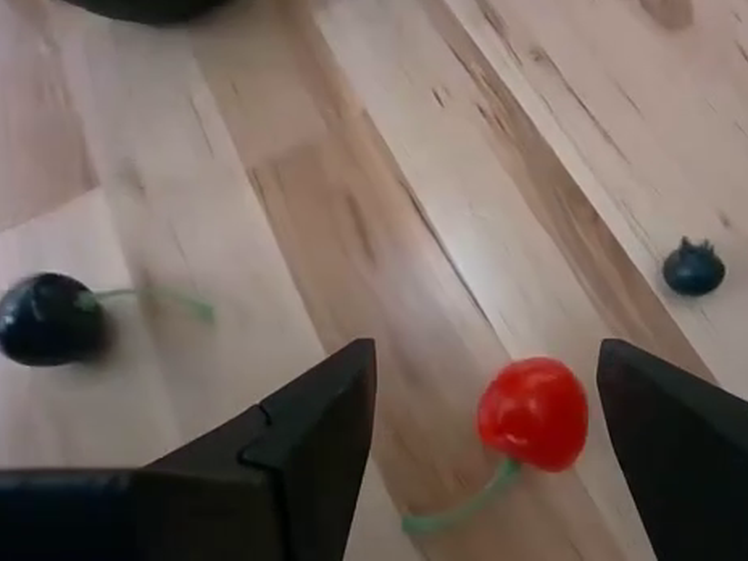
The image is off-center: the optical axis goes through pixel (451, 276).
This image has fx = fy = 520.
what's the x/y/z offset of the dark berry from the fingertips in cm? camera axes: x right, y down, z forward
=> (5.4, -2.1, 2.7)
